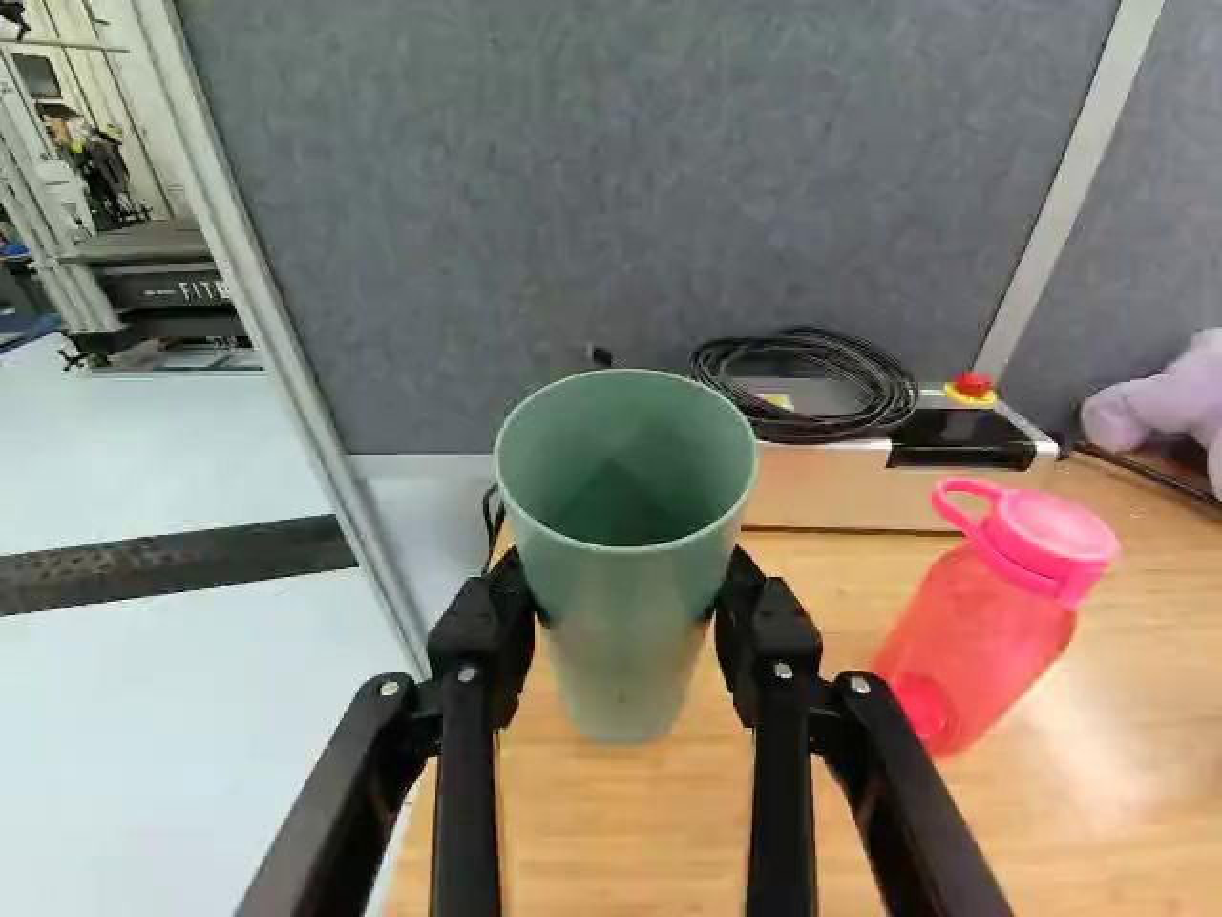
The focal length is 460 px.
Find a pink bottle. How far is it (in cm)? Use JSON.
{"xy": [990, 619], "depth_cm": 21.1}
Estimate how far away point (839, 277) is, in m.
0.495
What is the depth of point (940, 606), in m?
0.231
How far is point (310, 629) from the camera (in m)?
1.141
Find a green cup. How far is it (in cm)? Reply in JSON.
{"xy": [625, 467], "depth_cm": 18.7}
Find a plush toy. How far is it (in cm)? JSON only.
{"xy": [1121, 415], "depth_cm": 53.4}
